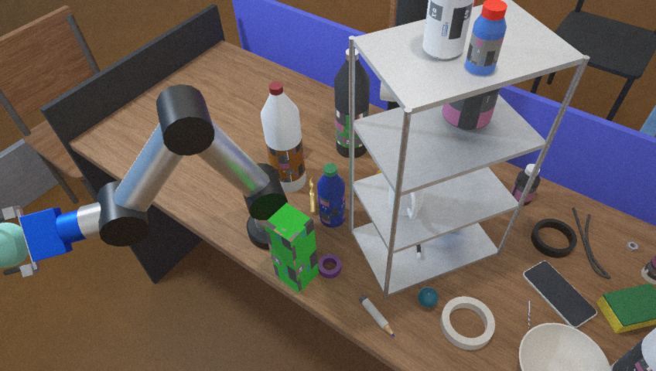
Question: How far from the camera would you say the ball located at (428,297) is?
(A) 53.4 cm
(B) 15.9 cm
(C) 97.8 cm
(D) 29.2 cm
Answer: C

Question: Camera-to-bottle located at (284,138) range?
(A) 108.1 cm
(B) 438.1 cm
(C) 53.7 cm
(D) 217.6 cm
Answer: A

Question: Depth estimate for the spot at (52,222), please.
(A) 87.5 cm
(B) 161.1 cm
Answer: A

Question: Depth of the spot at (93,284) minus depth of the spot at (550,283)?
(A) 145.5 cm
(B) 307.8 cm
(C) 100.1 cm
(D) 211.6 cm
Answer: C

Question: What's the camera depth reading for the spot at (370,303)?
(A) 100.0 cm
(B) 208.5 cm
(C) 906.7 cm
(D) 434.8 cm
Answer: A

Question: What is the depth value of the spot at (432,267)?
(A) 69.6 cm
(B) 242.9 cm
(C) 160.2 cm
(D) 105.6 cm
Answer: D

